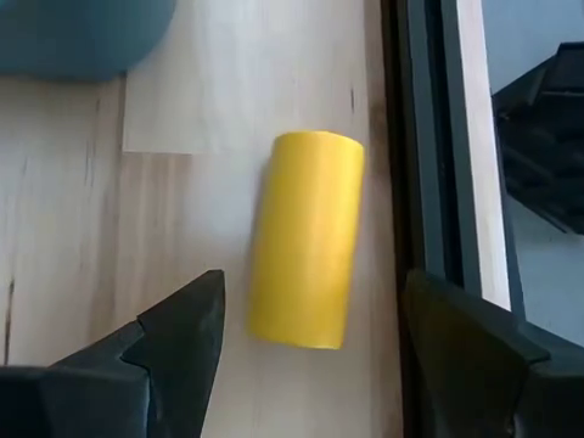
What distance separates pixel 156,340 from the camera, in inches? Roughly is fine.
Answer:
Somewhere near 3in.
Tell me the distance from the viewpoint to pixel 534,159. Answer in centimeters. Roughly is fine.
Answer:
Close to 95cm.
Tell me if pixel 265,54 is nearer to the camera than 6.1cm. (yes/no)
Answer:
no
